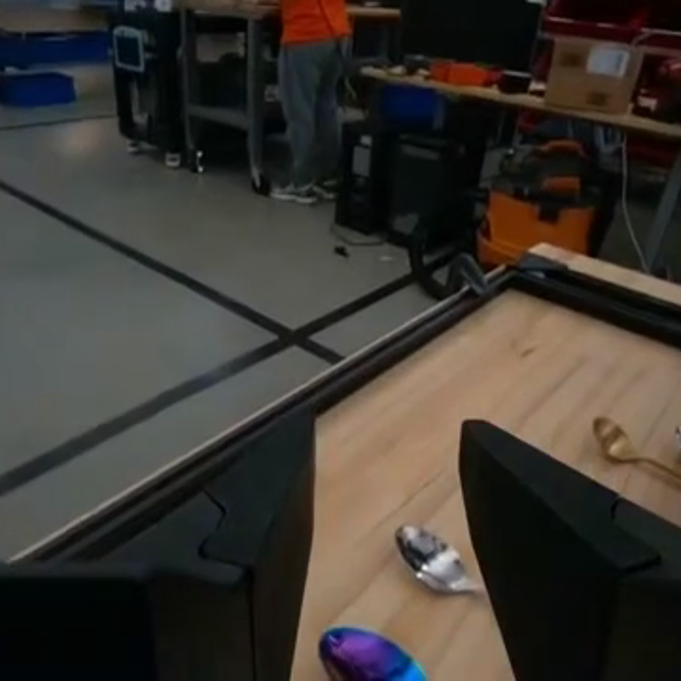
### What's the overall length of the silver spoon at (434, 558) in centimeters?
It measures roughly 5 cm.

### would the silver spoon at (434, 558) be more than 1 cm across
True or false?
True

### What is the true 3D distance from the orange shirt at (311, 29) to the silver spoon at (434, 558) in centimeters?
It's about 327 cm.

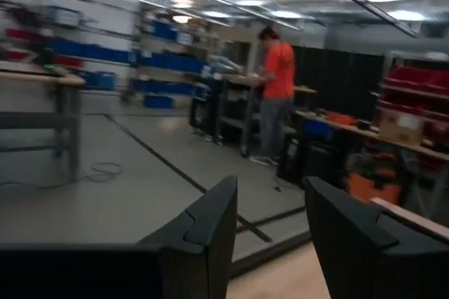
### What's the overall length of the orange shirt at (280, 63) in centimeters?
It measures roughly 64 cm.

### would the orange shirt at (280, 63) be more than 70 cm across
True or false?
False

